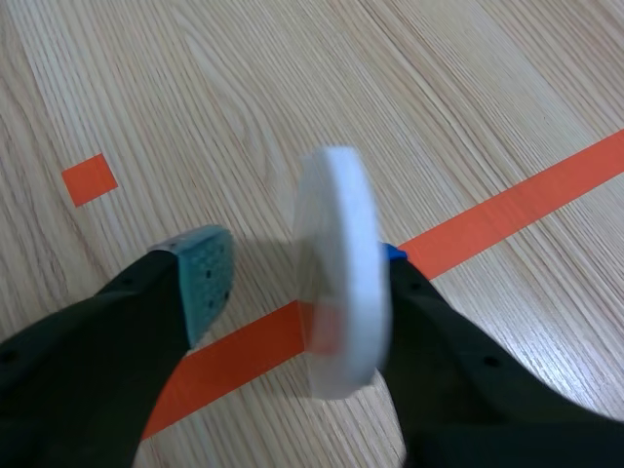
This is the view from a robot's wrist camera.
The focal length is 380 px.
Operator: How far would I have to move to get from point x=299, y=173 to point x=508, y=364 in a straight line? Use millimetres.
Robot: 132 millimetres
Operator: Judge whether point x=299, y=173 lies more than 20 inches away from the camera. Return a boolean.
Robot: False
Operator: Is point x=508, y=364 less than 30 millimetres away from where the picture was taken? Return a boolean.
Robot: False
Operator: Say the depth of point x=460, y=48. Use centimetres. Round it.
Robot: 22 centimetres
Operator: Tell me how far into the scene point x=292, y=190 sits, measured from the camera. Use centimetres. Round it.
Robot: 18 centimetres
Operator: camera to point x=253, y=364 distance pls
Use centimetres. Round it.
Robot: 15 centimetres
